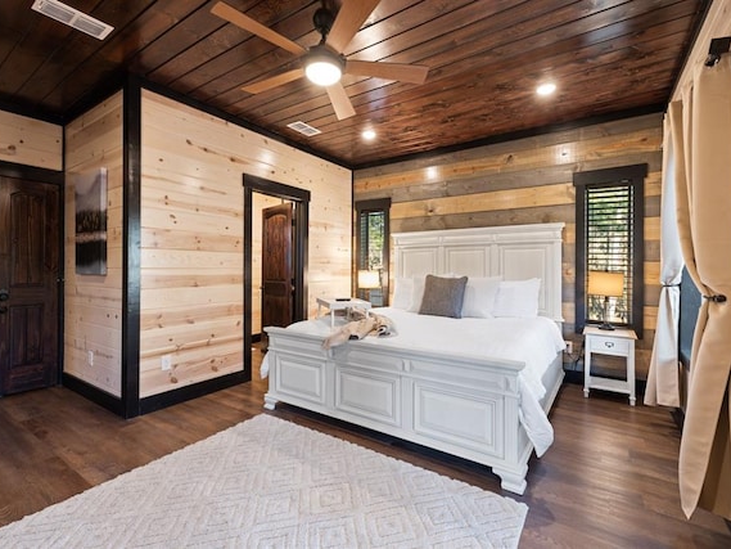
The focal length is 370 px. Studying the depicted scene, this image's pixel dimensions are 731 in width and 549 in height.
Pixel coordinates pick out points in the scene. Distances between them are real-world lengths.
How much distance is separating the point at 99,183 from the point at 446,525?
3.74m

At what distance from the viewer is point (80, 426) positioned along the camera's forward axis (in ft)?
9.57

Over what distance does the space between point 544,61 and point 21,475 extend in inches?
176

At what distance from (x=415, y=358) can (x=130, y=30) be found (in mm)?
2903

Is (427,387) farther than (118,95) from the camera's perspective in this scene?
No

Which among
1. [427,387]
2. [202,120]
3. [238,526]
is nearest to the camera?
[238,526]

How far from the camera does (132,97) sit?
3.04 m

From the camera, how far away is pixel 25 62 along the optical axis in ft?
9.36

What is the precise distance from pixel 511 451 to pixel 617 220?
2882mm

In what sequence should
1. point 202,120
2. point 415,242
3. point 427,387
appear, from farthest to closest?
point 415,242, point 202,120, point 427,387

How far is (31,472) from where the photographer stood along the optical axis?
2.27 meters

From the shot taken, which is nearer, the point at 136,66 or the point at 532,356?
the point at 532,356

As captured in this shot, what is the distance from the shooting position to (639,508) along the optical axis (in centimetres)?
191

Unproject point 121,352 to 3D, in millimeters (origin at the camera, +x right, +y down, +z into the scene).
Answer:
(-2029, 652, 3095)

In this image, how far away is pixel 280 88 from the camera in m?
3.24

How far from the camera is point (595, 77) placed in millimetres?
3018

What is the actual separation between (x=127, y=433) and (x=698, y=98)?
413 centimetres

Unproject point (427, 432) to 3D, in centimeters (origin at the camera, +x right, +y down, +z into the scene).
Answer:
(41, 104, 242)

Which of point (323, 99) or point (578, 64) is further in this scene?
point (323, 99)

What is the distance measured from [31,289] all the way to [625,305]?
5.99m

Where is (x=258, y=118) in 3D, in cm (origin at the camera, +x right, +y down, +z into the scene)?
(-113, -165, 393)

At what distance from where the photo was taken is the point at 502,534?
1.71 m

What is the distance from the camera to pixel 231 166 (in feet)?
12.6
